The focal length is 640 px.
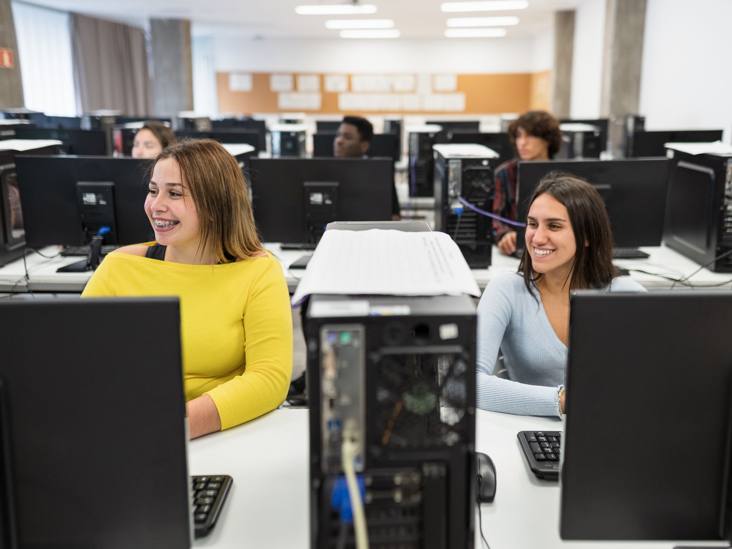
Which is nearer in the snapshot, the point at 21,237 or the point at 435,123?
the point at 21,237

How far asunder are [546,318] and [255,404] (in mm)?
753

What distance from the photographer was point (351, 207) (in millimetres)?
2714

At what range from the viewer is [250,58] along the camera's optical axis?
13.0m

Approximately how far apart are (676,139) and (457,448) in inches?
186

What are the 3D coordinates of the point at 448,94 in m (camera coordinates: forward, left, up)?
(12.92, -1.66, 3.63)

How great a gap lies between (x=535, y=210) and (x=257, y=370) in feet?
2.81

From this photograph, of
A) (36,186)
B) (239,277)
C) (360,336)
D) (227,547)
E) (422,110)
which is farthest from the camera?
(422,110)

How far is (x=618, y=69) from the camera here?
758 centimetres

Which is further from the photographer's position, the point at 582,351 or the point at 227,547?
the point at 227,547

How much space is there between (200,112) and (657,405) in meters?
14.0

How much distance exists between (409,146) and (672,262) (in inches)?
98.2

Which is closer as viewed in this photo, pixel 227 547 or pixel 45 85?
pixel 227 547

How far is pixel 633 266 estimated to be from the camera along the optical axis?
2.67 m

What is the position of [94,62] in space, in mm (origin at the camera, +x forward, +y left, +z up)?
(10742, 4476, 3493)

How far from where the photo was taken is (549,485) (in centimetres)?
109

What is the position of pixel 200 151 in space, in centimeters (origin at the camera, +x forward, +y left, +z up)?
(150, 38, 29)

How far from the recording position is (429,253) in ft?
2.73

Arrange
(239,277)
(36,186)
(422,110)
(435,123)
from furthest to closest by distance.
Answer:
(422,110), (435,123), (36,186), (239,277)

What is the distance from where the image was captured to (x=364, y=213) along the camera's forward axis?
272cm

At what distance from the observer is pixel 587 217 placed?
1.65m

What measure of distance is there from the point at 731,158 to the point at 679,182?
394 mm

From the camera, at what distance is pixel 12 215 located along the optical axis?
268 centimetres
